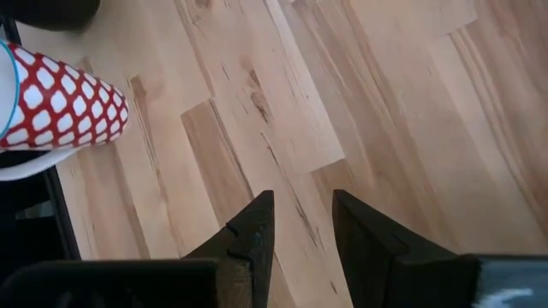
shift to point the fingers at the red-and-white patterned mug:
187 mm to the left, then 12 mm up
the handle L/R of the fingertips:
left
